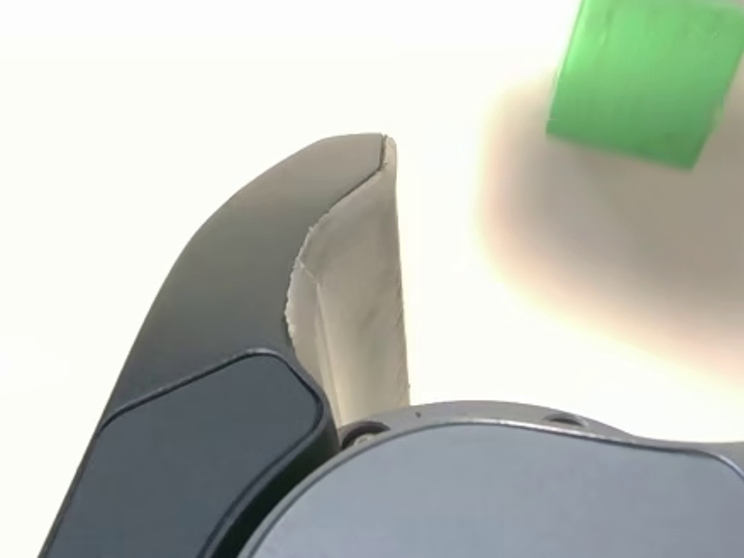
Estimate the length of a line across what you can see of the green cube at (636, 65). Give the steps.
Physical size: about 3.9 cm
Endpoints: (570, 45), (724, 92)
Apparent size = sqrt((724 - 570)^2 + (92 - 45)^2) = 161 px
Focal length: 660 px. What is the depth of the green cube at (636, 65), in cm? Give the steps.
Depth = focal length * physical size / apparent size = 660 * 3.9 / 161 = 16.0 cm
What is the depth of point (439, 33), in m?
0.20
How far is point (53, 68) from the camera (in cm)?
24.7
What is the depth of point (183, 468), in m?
0.06
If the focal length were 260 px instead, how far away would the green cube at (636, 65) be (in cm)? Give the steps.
Depth = focal length * physical size / apparent size = 260 * 3.9 / 161 = 6.3 cm
